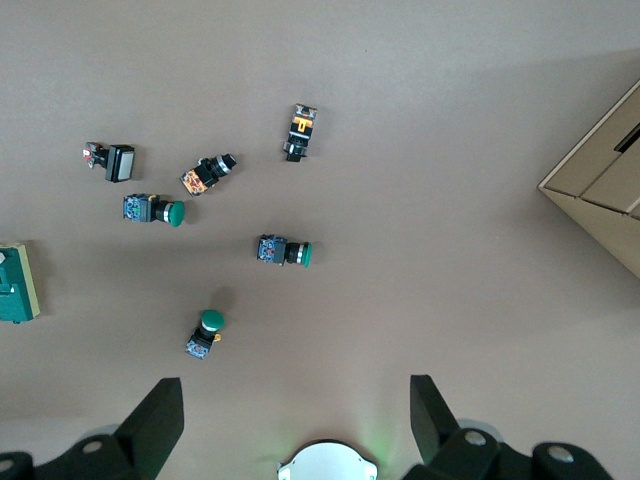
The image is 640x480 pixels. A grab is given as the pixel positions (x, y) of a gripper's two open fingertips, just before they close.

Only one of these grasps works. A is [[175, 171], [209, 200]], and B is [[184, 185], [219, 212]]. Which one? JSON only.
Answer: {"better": "A", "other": "slips"}

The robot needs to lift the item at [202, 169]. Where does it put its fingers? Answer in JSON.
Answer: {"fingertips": [[197, 153], [223, 186]]}

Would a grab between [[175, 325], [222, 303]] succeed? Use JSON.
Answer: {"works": false, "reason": "slips"}

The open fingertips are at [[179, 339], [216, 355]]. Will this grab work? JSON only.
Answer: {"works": true}

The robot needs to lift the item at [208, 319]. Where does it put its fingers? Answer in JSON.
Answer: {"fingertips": [[191, 323], [225, 340]]}

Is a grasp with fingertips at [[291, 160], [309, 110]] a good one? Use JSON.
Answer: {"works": false, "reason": "finger_hits_object"}

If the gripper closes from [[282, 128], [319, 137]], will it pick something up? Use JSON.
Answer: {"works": true}

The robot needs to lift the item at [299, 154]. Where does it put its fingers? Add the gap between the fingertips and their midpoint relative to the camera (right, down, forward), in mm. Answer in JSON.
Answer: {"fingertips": [[283, 129], [317, 139]], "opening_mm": 49, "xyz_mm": [-30, -148, 535]}

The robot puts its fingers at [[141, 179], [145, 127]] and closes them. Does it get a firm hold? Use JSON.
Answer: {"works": false, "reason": "misses"}

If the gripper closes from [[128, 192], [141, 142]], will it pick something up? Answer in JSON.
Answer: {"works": false, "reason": "slips"}

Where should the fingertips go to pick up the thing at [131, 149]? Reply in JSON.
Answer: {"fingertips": [[113, 188], [138, 137]]}

